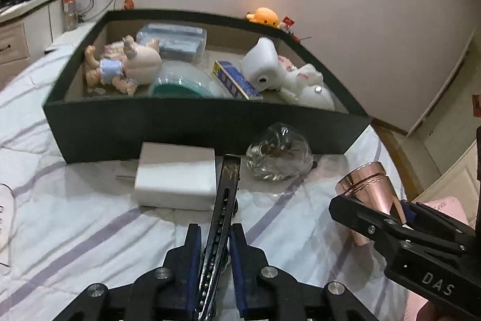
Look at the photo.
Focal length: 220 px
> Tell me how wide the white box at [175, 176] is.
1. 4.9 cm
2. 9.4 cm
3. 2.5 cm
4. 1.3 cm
1
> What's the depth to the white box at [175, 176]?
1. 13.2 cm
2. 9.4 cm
1
